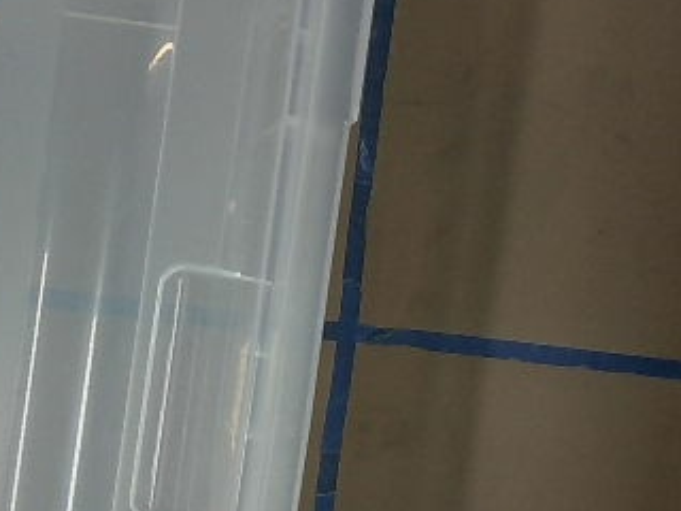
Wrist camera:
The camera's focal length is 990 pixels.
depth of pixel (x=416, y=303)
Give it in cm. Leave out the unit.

51.1

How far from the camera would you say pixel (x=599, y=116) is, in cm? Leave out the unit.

52.2

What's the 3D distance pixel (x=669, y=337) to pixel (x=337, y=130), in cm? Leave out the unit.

26.2

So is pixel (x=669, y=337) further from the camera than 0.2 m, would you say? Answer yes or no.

Yes

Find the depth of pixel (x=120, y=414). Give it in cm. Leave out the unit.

48.3

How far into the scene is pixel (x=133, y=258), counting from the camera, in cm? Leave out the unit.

48.3

